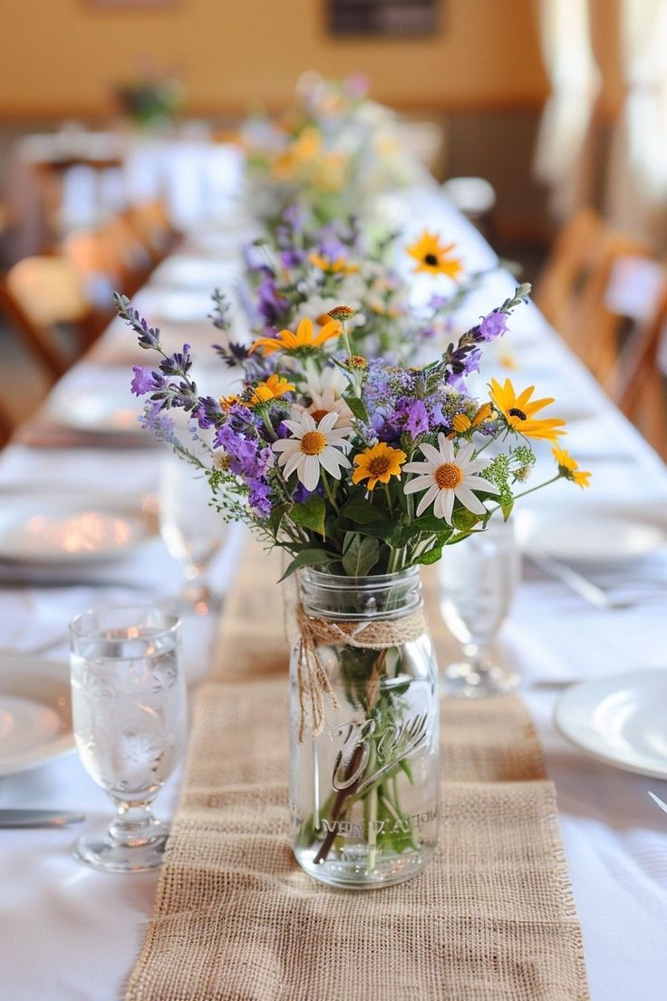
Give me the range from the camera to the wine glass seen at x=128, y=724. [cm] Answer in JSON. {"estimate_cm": 112.4}
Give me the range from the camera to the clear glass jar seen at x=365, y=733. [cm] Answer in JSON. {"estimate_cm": 107.8}
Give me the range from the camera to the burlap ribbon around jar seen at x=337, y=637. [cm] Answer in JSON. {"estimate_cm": 107.0}
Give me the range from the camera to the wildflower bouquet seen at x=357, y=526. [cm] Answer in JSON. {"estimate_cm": 106.4}
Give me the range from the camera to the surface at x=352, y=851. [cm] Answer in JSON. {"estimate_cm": 109.2}
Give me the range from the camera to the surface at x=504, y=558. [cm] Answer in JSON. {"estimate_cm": 138.7}
